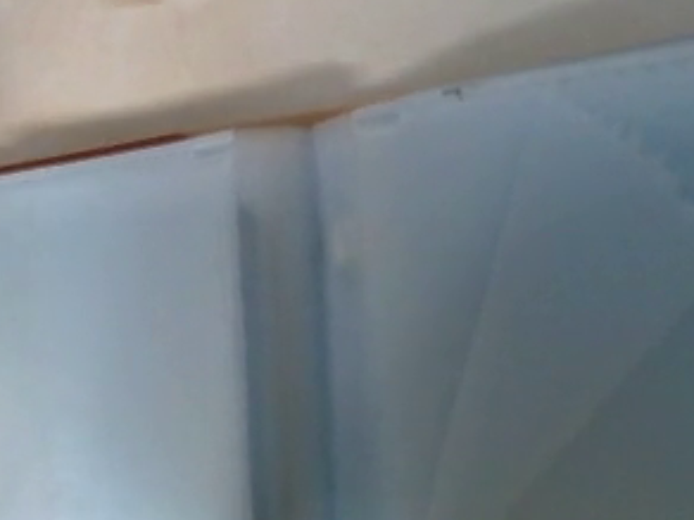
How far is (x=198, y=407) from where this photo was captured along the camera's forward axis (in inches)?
4.22

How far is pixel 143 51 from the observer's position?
0.412 feet

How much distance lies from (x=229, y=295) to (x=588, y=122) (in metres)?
0.042

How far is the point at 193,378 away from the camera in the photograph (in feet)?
0.352

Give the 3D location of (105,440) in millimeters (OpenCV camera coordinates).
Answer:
(-31, 23, 115)

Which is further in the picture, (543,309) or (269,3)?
(269,3)

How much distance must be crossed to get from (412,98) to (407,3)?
1.3 cm

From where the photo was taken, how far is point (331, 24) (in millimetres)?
111

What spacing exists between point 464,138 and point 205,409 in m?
0.042

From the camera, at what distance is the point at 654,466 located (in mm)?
84

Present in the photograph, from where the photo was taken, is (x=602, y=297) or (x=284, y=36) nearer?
(x=602, y=297)

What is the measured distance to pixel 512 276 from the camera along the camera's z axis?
91mm

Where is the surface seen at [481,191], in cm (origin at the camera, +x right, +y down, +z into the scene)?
(1.2, -0.6, 9.2)

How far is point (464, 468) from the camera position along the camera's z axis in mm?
93

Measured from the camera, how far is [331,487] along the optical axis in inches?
4.00

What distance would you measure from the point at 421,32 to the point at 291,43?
0.056ft

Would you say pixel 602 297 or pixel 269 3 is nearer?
pixel 602 297
